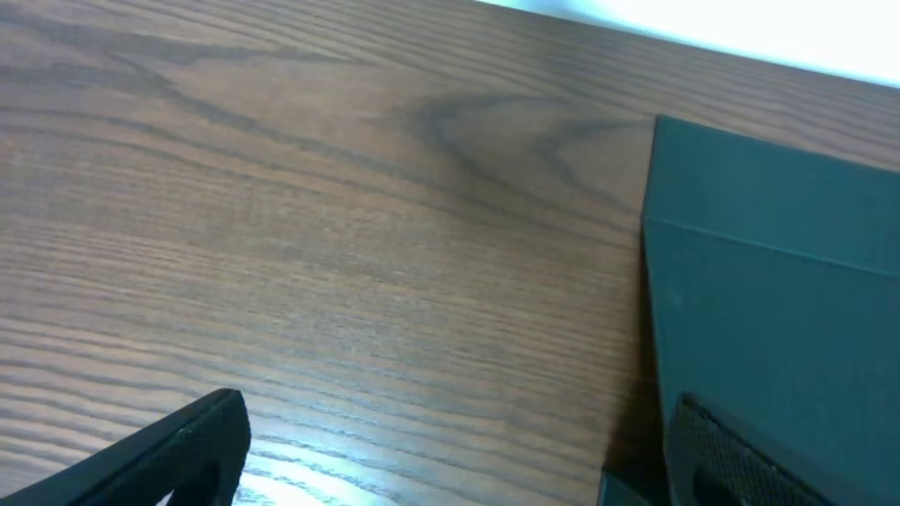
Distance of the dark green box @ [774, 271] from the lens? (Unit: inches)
approximately 12.2 in
